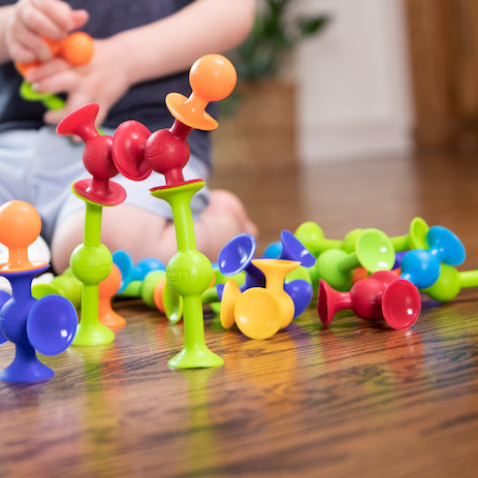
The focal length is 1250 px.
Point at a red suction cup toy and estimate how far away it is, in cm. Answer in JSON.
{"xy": [94, 157], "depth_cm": 62.3}
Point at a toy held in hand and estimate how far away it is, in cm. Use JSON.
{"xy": [59, 49], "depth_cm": 91.2}
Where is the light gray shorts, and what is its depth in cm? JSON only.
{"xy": [23, 179], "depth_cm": 96.5}
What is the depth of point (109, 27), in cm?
101.2
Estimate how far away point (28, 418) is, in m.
0.557
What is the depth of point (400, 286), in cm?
66.1
